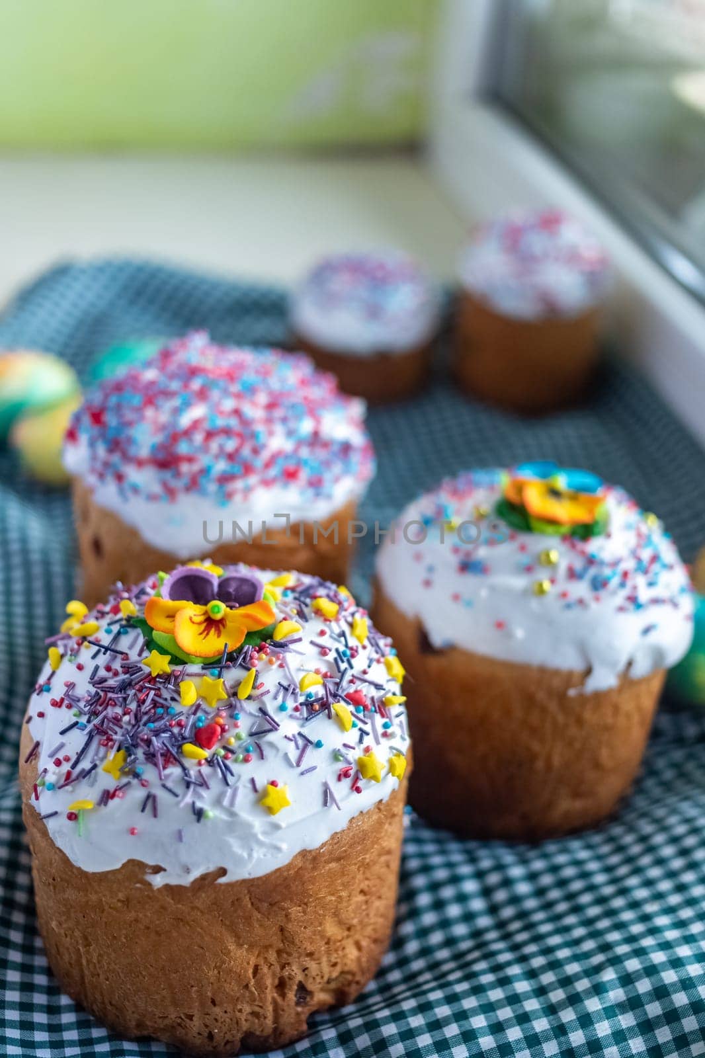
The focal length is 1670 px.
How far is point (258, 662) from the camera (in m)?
0.409
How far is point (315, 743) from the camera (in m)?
0.399
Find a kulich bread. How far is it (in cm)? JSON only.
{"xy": [215, 805], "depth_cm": 38.7}
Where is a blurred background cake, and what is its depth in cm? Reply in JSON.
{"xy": [216, 465], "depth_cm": 48.9}
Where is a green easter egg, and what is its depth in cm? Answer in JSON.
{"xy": [43, 440], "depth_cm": 62.1}
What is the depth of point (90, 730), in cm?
39.9
